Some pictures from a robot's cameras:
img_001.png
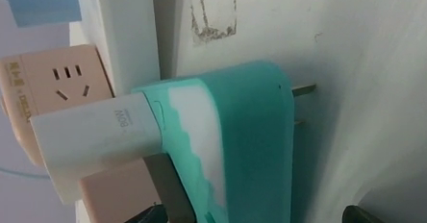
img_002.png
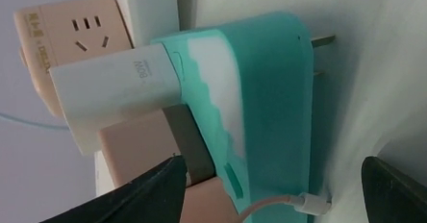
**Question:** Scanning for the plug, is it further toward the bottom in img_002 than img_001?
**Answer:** no

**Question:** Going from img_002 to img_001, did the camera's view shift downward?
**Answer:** no

